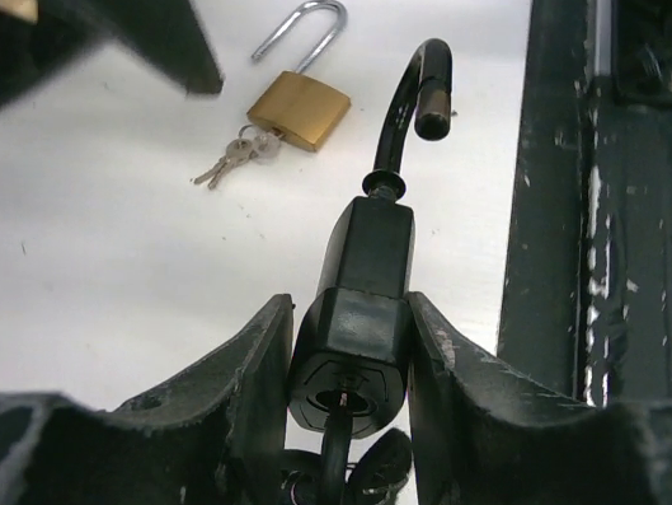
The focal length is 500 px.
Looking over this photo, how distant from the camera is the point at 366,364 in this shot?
0.107 metres

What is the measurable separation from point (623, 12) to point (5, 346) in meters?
0.460

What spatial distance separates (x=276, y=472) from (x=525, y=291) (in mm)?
208

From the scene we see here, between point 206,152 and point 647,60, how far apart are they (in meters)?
0.303

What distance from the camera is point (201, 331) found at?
0.291 meters

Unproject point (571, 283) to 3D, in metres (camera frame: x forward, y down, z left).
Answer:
(0.277, 0.017, -0.134)

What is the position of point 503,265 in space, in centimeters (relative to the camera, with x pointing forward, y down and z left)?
(28.3, 0.7, -9.7)

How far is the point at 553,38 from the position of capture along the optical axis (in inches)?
13.98

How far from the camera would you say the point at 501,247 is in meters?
0.287

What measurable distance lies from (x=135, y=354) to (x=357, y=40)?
267 millimetres

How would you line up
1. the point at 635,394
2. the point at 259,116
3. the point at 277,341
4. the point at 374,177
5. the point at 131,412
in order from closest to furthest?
1. the point at 131,412
2. the point at 277,341
3. the point at 374,177
4. the point at 635,394
5. the point at 259,116

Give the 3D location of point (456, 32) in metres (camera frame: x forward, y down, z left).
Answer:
(0.360, -0.164, -0.090)

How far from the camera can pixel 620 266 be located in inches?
10.66

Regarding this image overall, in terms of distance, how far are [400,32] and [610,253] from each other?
219mm

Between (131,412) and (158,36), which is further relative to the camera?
(158,36)

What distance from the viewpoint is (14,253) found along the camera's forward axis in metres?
0.331

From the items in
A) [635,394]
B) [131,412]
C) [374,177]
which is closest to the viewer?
[131,412]

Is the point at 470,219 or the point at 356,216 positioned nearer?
the point at 356,216

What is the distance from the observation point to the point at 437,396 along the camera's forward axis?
0.085 m

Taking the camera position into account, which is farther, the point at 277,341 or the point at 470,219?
the point at 470,219

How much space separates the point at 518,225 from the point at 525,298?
0.153 feet

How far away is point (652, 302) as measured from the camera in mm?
260

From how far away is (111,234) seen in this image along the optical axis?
12.87 inches
